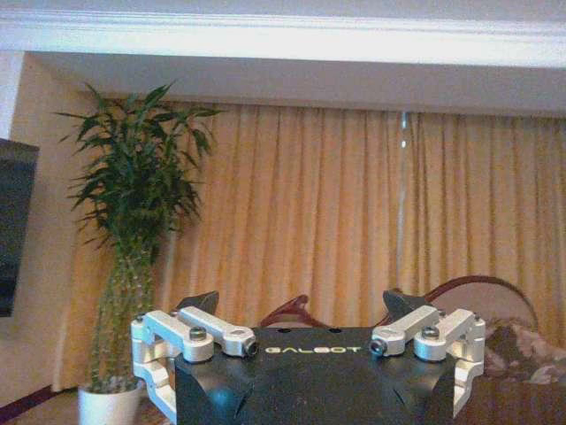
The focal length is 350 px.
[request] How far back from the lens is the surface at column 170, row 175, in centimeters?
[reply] 211.2 cm
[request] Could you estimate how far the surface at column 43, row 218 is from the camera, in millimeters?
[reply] 2389 mm
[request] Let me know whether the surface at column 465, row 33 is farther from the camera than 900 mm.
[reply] yes
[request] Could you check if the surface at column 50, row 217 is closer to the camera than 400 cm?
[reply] yes
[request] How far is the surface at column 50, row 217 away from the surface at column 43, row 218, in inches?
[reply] 2.5 in
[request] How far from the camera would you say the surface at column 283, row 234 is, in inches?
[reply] 105.9 in
